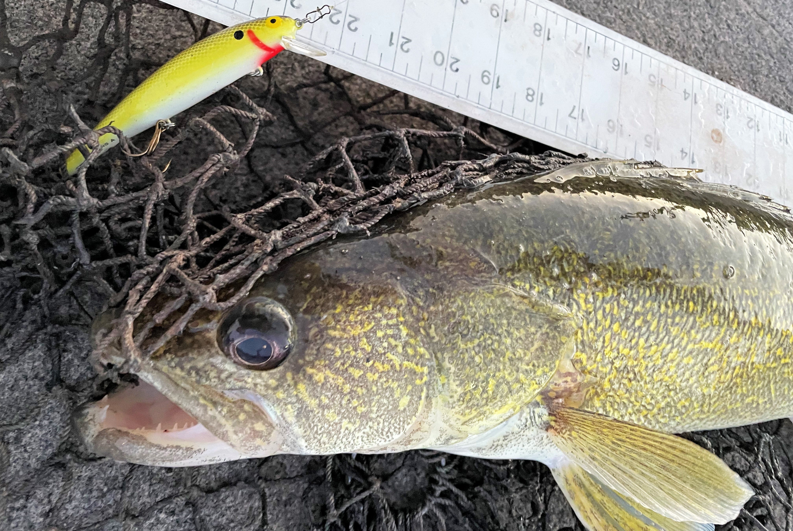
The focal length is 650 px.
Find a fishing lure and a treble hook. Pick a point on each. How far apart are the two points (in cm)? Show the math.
Fishing lure: pixel (201, 77), depth ≈ 32.6 cm
Treble hook: pixel (154, 138), depth ≈ 33.1 cm
Gap across the image ≈ 3.9 cm
Depth gap = 33.1 - 32.6 = 0.5 cm
Distance = √(gap across the image² + depth gap²) = √(3.9² + 0.5²) = 3.9 cm
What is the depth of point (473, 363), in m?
0.310
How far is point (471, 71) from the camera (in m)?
0.418
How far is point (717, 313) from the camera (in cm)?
34.9
